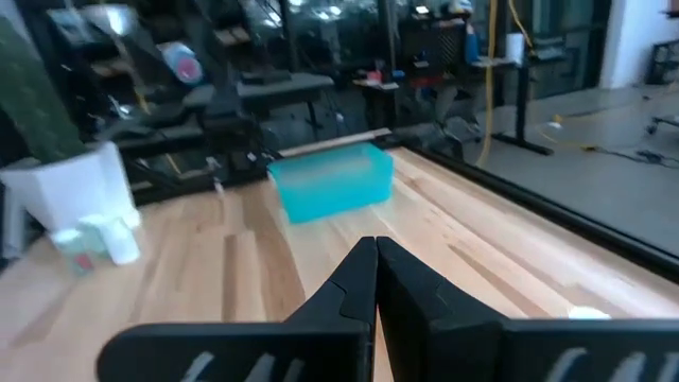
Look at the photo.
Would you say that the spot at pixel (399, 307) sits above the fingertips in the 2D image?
No.
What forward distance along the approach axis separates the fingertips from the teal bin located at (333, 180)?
Roughly 38.0 cm.
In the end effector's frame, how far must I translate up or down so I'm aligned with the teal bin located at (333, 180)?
You'd move 10.7 cm down.
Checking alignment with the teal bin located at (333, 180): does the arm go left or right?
That's left.
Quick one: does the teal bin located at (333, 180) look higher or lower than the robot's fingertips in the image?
In the image, the teal bin located at (333, 180) appears higher than the robot's fingertips.
